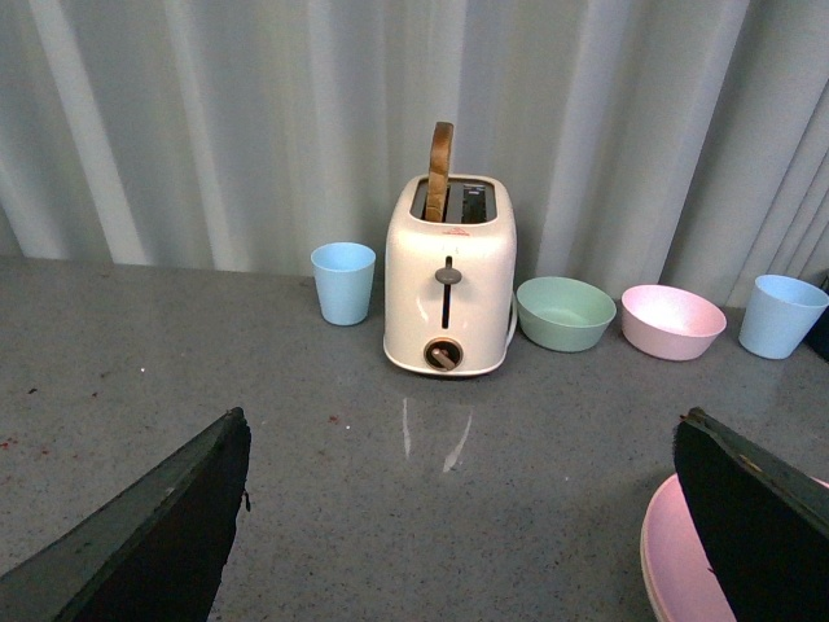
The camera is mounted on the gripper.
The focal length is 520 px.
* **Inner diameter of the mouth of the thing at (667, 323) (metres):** 0.111
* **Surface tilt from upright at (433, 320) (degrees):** 1
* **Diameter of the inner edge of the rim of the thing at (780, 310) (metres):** 0.071
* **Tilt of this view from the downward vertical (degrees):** 60
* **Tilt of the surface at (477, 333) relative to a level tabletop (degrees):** 88
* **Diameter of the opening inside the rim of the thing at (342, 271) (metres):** 0.073
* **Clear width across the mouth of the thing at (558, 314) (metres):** 0.121
